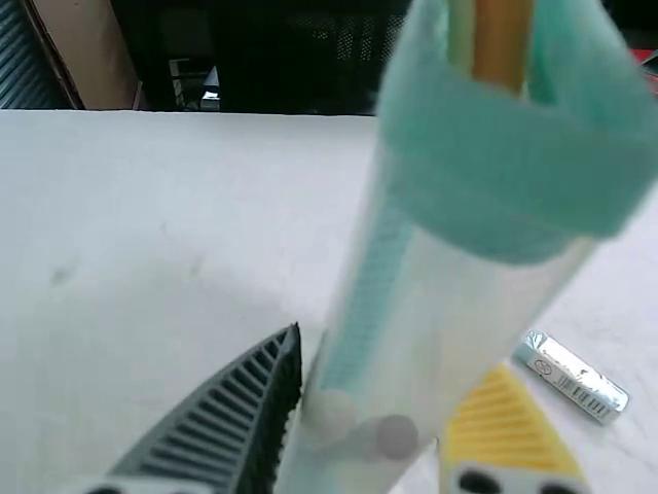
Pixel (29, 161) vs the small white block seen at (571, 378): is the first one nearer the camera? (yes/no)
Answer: No
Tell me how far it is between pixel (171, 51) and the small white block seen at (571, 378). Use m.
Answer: 1.543 m
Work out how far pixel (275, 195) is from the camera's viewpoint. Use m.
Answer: 0.369 m
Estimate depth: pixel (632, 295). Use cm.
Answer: 32.1 cm
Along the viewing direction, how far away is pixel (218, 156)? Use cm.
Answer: 39.9 cm
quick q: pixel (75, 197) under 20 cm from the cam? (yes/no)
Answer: No
